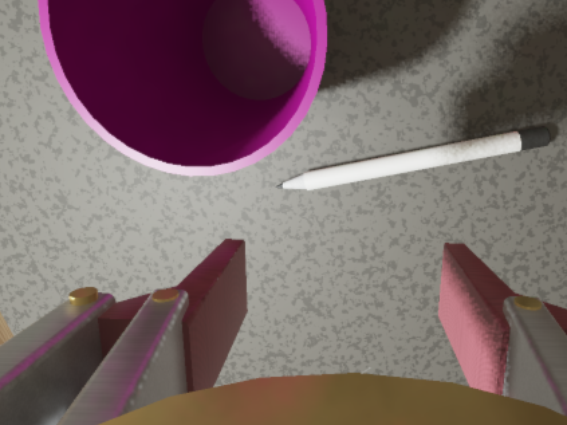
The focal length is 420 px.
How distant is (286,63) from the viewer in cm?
21.4

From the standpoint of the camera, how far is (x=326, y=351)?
0.904 feet

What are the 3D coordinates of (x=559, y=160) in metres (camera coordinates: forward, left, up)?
(0.207, -0.146, 0.028)

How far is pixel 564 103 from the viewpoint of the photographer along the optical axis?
7.77 inches

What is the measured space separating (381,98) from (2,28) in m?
0.204

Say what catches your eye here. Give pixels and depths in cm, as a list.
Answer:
- pen (421, 158): 21.1 cm
- cup (182, 20): 19.8 cm

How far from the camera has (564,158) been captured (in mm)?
206

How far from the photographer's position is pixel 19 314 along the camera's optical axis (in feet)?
1.013

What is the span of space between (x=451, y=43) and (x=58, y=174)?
0.762 ft

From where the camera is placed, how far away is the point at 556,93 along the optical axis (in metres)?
0.196

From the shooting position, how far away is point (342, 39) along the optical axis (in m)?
0.208

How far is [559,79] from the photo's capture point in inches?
7.64

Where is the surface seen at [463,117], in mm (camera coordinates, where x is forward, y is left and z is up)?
(209, -94, 50)
